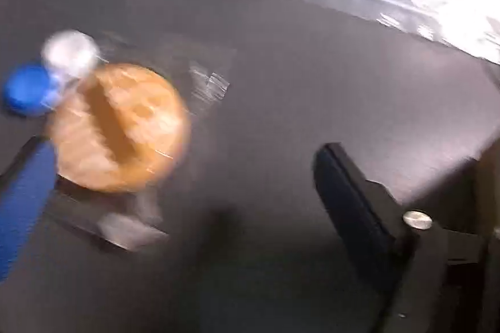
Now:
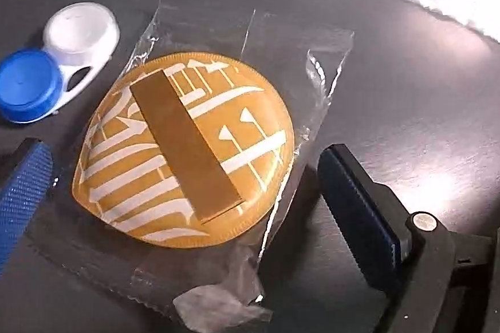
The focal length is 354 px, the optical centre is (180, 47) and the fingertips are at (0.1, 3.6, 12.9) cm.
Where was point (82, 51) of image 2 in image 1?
[69, 65]
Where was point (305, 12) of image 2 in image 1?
[248, 31]
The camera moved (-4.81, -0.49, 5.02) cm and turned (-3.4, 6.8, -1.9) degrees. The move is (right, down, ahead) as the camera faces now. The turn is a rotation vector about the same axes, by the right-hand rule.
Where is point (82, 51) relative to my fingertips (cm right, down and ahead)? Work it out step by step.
Match in image 1: (69, 65)
Lens distortion: small
Without the rotation = (69, 65) rotated by (3.4, -6.8, 1.9) degrees = (21, 40)
Disparity in x = 21 − 82 = -61 px
Pixels from centre = 21 − 180 = -159 px
Depth = (focal length × move right − pixels from centre × move ahead) ÷ disparity = (354 × (-4.81) − (-159) × 5.02) ÷ (-61) = (-1702.74 − (-798.18)) ÷ (-61) = -904.56 ÷ (-61) = 14.8 cm
Right of the camera = (x − centre x) × depth ÷ focal length = (82 − 180) × 14.8 ÷ 354 = -4.1 cm
Down from the camera = (y − centre y) × depth ÷ focal length = (51 − 47) × 14.8 ÷ 354 = 0.2 cm
From the fingertips = (right, down, depth) − fingertips = (-4.1, 0.2, 14.8) − (0.1, 3.6, 12.9) = (-4.2, -3.4, 1.9) cm
Would the fingertips close on that exact spot? no
